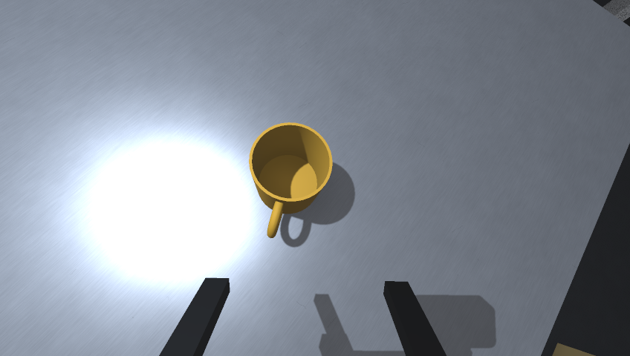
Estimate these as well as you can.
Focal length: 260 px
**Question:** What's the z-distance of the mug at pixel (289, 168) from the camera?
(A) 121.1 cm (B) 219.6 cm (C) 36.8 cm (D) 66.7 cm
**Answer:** C

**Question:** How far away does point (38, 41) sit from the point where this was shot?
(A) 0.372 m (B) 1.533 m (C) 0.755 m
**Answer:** A

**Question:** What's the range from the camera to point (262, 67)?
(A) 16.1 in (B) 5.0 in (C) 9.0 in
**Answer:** A

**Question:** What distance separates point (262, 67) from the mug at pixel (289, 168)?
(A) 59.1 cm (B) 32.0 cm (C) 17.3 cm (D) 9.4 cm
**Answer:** C

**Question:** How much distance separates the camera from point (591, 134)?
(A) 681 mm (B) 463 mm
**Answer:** B

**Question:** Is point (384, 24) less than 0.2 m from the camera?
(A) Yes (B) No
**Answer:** B

